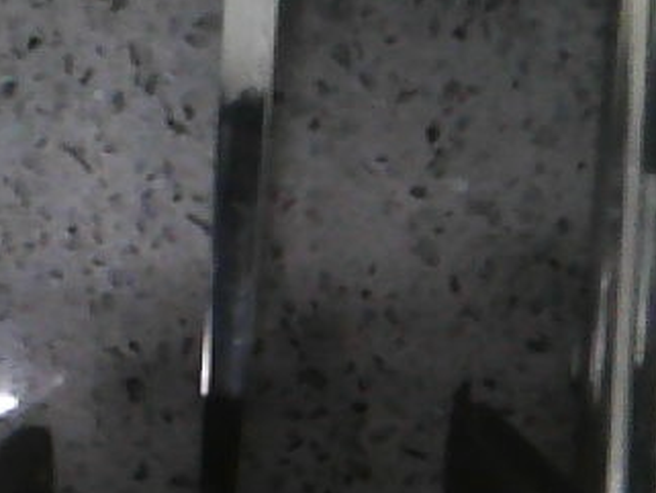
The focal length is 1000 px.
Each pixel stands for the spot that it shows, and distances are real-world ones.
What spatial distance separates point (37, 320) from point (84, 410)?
0.046ft

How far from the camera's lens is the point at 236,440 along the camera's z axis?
0.14m

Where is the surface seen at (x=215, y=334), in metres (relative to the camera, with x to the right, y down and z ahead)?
(-0.015, 0.012, 0.138)

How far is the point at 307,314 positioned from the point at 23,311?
3.9 centimetres

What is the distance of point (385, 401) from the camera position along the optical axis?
5.55 inches

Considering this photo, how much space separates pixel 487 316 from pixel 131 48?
0.201ft

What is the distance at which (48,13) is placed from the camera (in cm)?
13.4

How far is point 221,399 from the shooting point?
0.452 ft

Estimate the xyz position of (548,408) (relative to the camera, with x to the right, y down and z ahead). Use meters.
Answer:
(0.030, 0.022, 0.144)

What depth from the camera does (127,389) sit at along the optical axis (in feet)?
0.45

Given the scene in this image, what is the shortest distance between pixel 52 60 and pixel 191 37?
0.02 meters

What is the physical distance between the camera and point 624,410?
14.4cm

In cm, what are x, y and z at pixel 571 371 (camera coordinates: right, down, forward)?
(3.3, 1.7, 14.4)

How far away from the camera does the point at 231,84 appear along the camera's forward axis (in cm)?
13.6

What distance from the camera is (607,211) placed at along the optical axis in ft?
0.47

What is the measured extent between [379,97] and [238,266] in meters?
0.03

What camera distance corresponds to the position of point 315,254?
139 mm

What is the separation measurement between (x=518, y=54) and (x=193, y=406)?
66 millimetres
